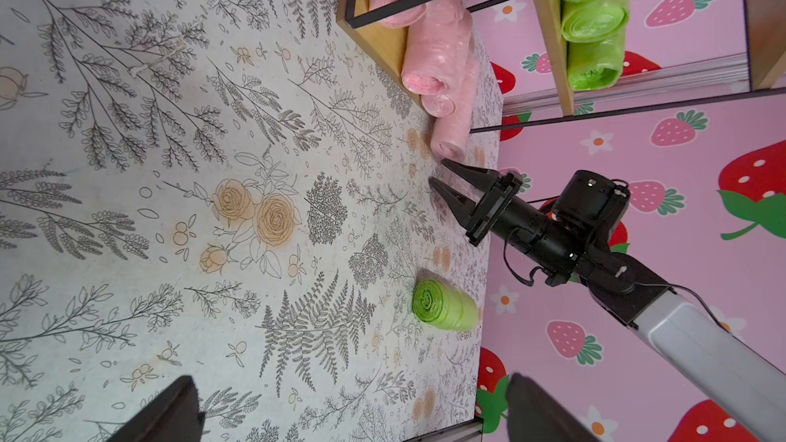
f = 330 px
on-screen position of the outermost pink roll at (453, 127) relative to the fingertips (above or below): above
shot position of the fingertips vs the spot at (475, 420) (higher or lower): higher
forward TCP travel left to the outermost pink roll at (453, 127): 382mm
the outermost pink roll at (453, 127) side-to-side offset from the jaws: 130mm to the right
